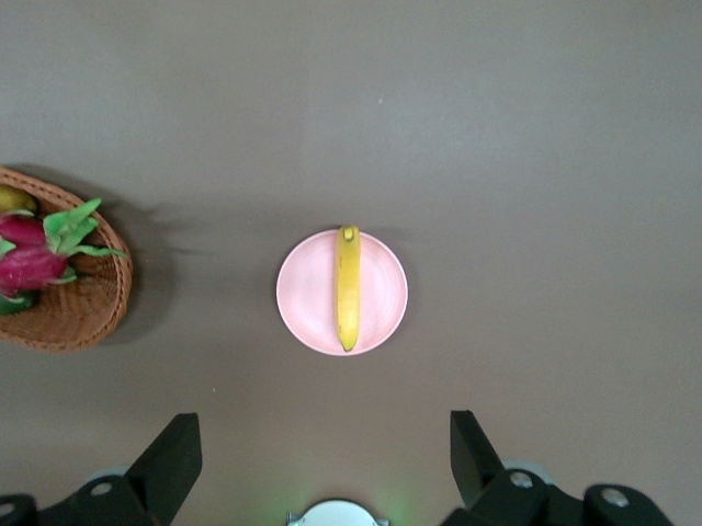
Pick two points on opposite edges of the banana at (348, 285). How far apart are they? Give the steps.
Physical size ≈ 18.7 cm
Edges: (348, 226), (348, 351)
Apparent size = 351 - 226 = 125 px
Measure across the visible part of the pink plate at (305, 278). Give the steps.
Physical size ≈ 19.7 cm
Edges: (276, 293), (407, 293)
Apparent size = 407 - 276 = 131 px
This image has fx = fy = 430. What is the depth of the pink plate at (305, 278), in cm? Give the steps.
Distance = focal length × physical size / apparent size = 430 × 19.7 / 131 = 64.7 cm
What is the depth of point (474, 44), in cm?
57.7
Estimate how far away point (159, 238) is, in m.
0.64
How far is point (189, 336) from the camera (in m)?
0.68
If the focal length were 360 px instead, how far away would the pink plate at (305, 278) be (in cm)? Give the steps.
Distance = focal length × physical size / apparent size = 360 × 19.7 / 131 = 54.1 cm
